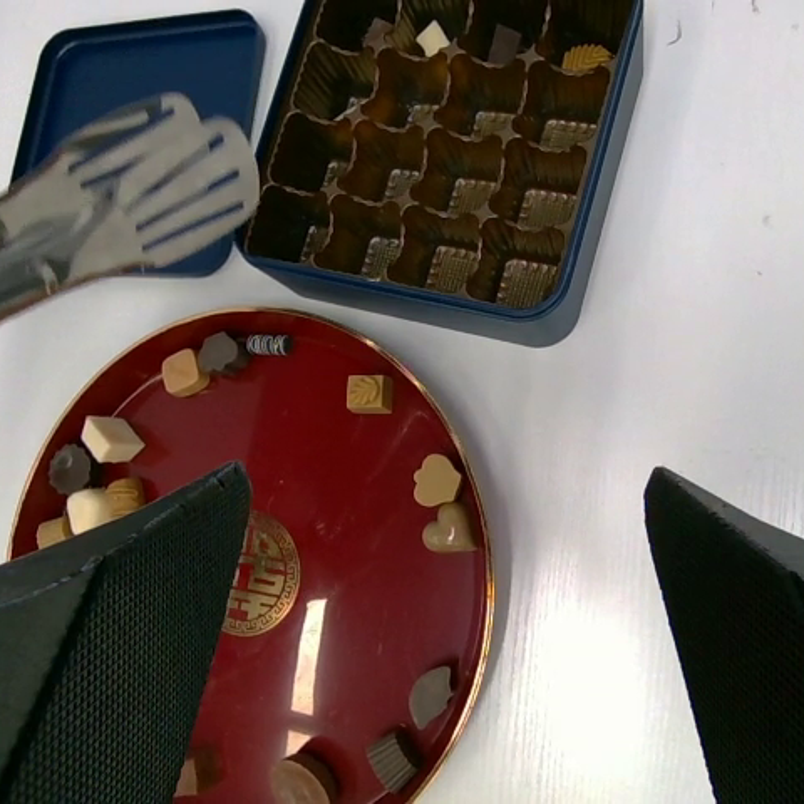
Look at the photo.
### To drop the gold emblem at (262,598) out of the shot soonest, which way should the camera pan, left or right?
right

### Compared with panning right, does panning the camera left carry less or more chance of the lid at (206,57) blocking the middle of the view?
more

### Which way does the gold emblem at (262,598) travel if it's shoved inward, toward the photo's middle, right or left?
right

